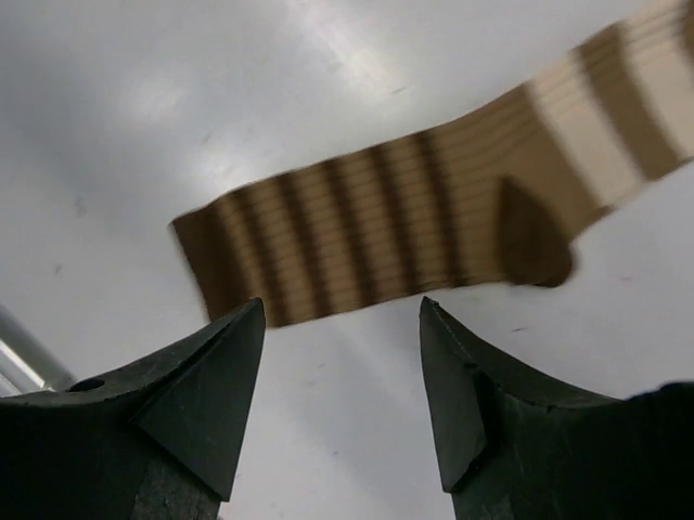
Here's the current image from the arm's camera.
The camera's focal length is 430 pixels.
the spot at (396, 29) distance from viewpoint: 20.9 cm
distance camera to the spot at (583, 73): 20.7 cm
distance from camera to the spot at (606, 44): 20.3 cm
